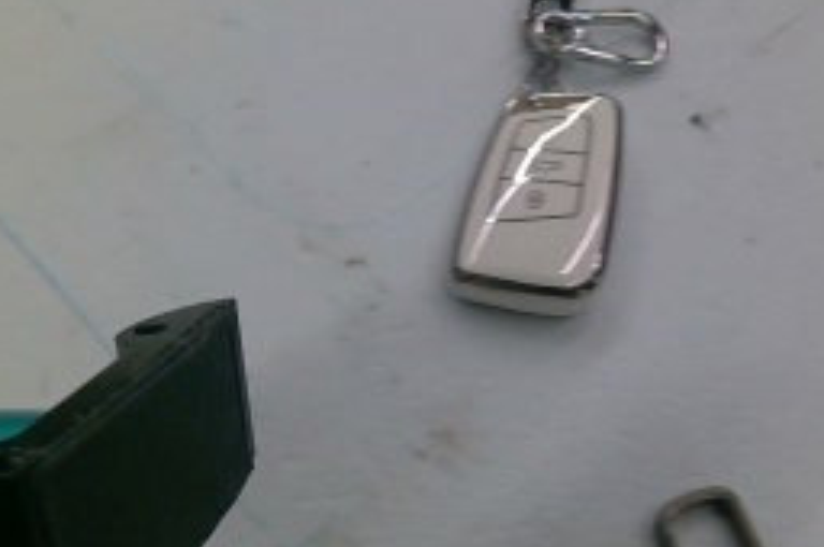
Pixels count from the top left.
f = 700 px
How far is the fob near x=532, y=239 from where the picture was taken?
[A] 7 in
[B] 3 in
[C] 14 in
[A]
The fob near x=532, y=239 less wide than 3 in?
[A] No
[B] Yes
[B]
